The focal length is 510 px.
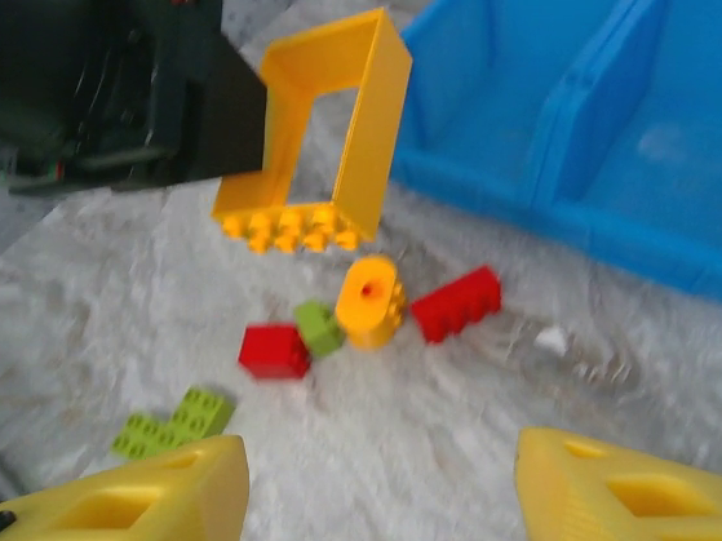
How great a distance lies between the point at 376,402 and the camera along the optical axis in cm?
34.8

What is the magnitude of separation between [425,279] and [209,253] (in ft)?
0.667

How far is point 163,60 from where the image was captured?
0.438 feet

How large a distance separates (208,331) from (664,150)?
1.328 feet

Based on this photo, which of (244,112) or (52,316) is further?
(52,316)

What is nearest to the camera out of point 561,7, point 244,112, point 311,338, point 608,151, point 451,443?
point 244,112

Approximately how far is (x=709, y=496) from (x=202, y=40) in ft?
0.507

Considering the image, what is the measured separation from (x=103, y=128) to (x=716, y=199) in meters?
0.409

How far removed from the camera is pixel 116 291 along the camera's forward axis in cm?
46.8

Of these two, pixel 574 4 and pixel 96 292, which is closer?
pixel 574 4

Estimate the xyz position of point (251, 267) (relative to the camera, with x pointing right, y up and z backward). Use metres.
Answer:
(-0.096, 0.002, -0.445)

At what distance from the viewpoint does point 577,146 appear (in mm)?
330

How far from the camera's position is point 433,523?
29.7 cm

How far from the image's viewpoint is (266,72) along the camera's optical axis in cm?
24.1

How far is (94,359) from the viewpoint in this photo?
16.85 inches

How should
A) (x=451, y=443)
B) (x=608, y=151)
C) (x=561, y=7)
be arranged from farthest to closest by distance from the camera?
(x=561, y=7)
(x=608, y=151)
(x=451, y=443)

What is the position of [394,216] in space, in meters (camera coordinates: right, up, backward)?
(0.030, 0.047, -0.440)

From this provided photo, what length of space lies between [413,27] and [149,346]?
33.8 centimetres

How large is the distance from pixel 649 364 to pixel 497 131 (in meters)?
0.248

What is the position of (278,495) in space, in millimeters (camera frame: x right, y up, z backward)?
(-53, -146, -328)

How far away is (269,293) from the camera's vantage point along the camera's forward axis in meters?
0.424

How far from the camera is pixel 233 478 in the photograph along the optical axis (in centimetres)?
8.7

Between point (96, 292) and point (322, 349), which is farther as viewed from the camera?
point (96, 292)
